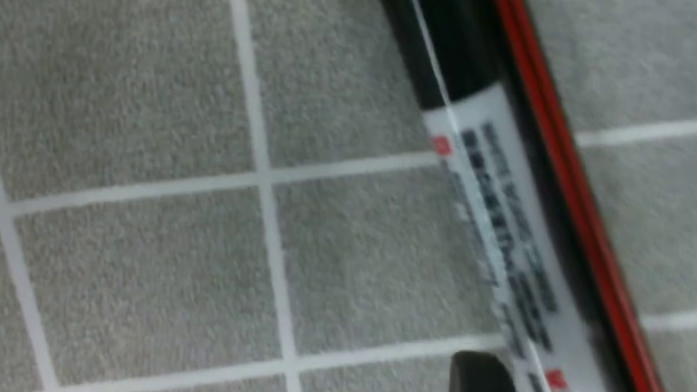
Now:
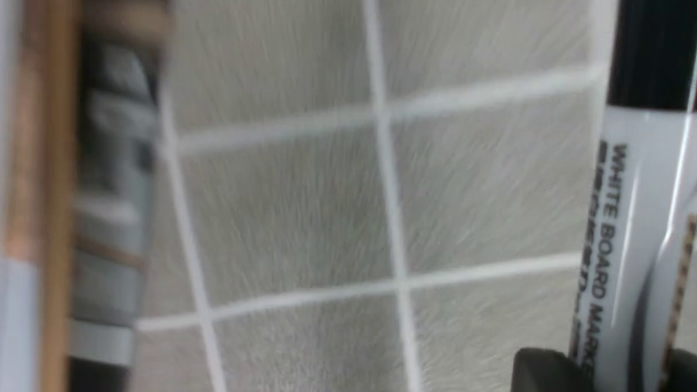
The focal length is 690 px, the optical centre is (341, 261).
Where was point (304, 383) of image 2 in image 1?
[142, 299]
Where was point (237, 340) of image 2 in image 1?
[48, 242]
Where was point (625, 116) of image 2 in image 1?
moved
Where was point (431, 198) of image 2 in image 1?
[305, 60]
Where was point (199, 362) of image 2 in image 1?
out of view
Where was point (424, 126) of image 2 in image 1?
out of view
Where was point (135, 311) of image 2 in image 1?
out of view
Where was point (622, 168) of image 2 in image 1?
moved
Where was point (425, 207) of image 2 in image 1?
[298, 72]
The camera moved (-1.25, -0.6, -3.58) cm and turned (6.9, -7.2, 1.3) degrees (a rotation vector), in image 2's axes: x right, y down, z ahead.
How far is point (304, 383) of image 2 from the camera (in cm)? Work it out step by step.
In image 1: (142, 299)
Lens distortion: small
With the camera's turn undone = (142, 299) rotated by (-6.9, 7.2, -1.3) degrees = (233, 385)
Parallax in x = 233 - 304 = -71 px
Pixels from centre = 233 - 341 = -108 px
Depth = (focal length × move right - pixels from centre × move ahead) / parallax = (690 × (-1.25) - (-108) × (-3.58)) / (-71) = (-862.5 - 386.64) / (-71) = -1249.14 / (-71) = 17.6 cm
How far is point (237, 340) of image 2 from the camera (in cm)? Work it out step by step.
In image 1: (48, 242)
Lens distortion: small
With the camera's turn undone = (48, 242) rotated by (-6.9, 7.2, -1.3) degrees = (145, 330)
Parallax in x = 145 - 237 = -92 px
Pixels from centre = 145 - 341 = -196 px
Depth = (focal length × move right - pixels from centre × move ahead) / parallax = (690 × (-1.25) - (-196) × (-3.58)) / (-92) = (-862.5 - 701.68) / (-92) = -1564.18 / (-92) = 17.0 cm
